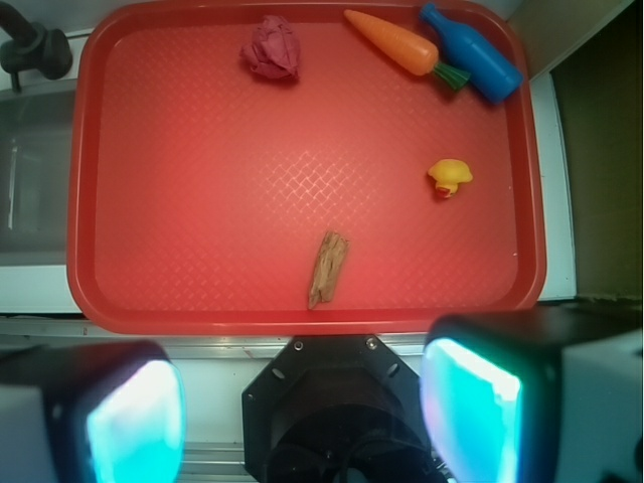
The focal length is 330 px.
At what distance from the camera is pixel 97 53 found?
0.959ft

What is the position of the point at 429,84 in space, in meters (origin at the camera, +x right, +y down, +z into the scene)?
(0.114, -0.150, 0.299)

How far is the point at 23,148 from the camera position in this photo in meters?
0.305

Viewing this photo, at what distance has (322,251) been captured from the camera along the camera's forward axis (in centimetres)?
27.7

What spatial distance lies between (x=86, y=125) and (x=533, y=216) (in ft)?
1.318

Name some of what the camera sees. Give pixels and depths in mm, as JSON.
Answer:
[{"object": "orange beak", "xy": [445, 191], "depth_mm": 285}, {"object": "large bright red plastic tray", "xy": [200, 200], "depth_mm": 291}, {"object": "glossy blue plastic toy bottle", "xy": [475, 51], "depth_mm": 272}, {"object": "green stub", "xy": [452, 75], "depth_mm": 283}, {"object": "curved dark faucet", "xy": [30, 49], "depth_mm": 274}]

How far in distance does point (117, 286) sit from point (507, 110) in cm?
38.6

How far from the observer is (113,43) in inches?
11.80

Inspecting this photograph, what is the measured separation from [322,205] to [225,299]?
116mm

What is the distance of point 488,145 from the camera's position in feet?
0.968

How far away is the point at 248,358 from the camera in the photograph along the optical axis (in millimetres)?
288

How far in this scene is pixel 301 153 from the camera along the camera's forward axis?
29.4cm

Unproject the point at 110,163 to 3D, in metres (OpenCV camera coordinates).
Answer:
(-0.178, -0.075, 0.293)

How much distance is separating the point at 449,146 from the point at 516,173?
0.066 meters

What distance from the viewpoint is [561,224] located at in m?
0.298
